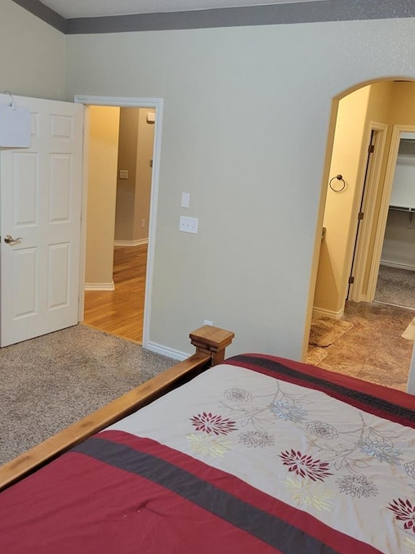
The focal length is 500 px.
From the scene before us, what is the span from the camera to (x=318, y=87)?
3.14m

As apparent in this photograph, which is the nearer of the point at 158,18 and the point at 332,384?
the point at 332,384

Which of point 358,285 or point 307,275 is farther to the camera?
point 358,285

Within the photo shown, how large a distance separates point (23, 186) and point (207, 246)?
4.94 ft

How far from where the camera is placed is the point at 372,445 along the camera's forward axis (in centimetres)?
176

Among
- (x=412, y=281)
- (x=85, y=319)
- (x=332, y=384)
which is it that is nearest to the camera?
(x=332, y=384)

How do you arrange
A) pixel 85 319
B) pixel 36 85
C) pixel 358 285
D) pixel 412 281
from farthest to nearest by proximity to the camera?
pixel 412 281, pixel 358 285, pixel 85 319, pixel 36 85

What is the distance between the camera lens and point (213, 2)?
10.9 feet

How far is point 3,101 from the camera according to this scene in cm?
357

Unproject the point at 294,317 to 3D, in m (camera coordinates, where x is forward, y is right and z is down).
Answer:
(3.51, 0.60, 0.28)

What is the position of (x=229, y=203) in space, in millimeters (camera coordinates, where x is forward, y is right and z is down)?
(3618, 162, -533)

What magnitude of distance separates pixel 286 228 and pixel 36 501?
2.46m

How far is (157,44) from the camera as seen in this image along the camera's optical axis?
3.71 meters

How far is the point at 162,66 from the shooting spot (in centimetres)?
373

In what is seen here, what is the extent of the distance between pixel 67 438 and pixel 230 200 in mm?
2269

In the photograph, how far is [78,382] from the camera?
3611 millimetres

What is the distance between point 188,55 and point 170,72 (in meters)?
0.20

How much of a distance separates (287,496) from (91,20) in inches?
153

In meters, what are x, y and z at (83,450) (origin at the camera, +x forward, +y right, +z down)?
(1.63, -0.40, 0.56)

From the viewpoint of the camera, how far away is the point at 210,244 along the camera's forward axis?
3.76 m

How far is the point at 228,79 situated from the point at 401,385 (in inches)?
103

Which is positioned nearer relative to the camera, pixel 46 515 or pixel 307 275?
pixel 46 515

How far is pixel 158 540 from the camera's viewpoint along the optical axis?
128cm
